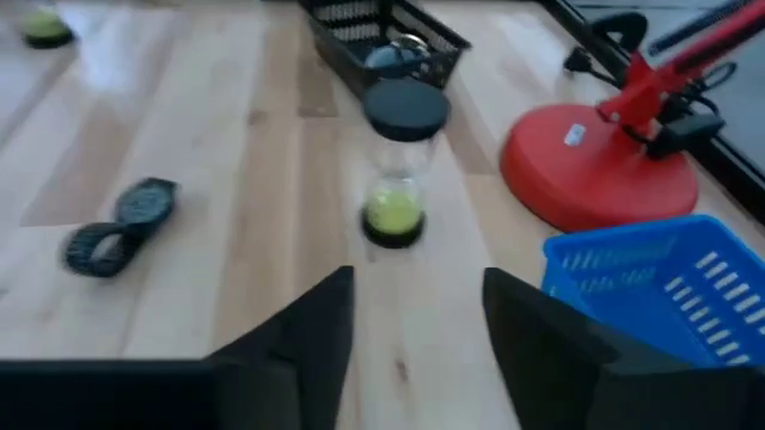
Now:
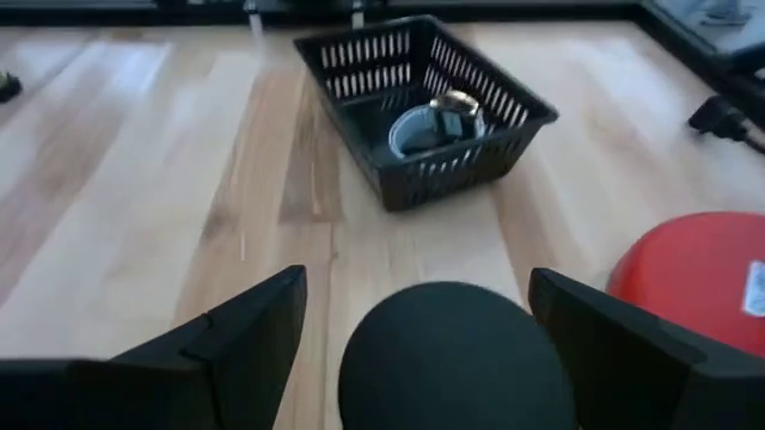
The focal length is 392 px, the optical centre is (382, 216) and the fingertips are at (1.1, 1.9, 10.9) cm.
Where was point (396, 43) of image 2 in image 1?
[367, 7]
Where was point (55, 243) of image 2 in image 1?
[147, 126]
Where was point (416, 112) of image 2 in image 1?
[384, 49]
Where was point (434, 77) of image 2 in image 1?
[394, 31]
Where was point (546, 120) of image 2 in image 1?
[465, 47]
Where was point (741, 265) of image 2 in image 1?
[567, 126]
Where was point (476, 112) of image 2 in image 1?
[423, 47]
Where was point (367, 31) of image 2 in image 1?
out of view
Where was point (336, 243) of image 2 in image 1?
[337, 127]
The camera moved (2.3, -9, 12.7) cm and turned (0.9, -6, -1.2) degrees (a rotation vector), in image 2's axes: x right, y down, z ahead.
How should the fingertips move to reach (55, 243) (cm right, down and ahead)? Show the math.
Match in image 1: (147, 126)
Lens distortion: small
Without the rotation = (147, 126) rotated by (-0.9, 6, 1.2) degrees = (202, 133)
Disparity in x = 202 - 55 = 147 px
Pixels from centre = 202 - 382 = -180 px
Depth = (focal length · move right - pixels from centre · move ahead) / disparity = (392 · 2.3 - (-180) · 12.7) / 147 = (901.6 - (-2286)) / 147 = 3187.6 / 147 = 21.7 cm
Right of the camera ≈ -18.3 cm
Down from the camera ≈ 1.5 cm
Offset = (right, down, depth) - fingertips = (-18.3, 1.5, 21.7) - (1.1, 1.9, 10.9) = (-19.4, -0.4, 10.8) cm
Between the fingers? no
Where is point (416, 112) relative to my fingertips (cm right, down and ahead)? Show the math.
Match in image 1: (384, 49)
Lens distortion: small
Without the rotation = (384, 49) rotated by (-0.9, 6, 1.2) degrees = (429, 56)
Disparity in y = 56 - 112 = -56 px
Pixels from centre = 56 - 216 = -160 px
Depth = (focal length · move down - pixels from centre · move ahead) / disparity = (392 · (-9) - (-160) · 12.7) / (-56) = (-3528 - (-2032)) / (-56) = -1496 / (-56) = 26.7 cm
Right of the camera = (x - centre x) · depth / focal length = (416 - 382) · 26.7 / 392 = 2.3 cm
Down from the camera = (y - centre y) · depth / focal length = (112 - 216) · 26.7 / 392 = -7.1 cm
Offset = (right, down, depth) - fingertips = (2.3, -7.1, 26.7) - (1.1, 1.9, 10.9) = (1.2, -9.0, 15.8) cm
Between the fingers? no
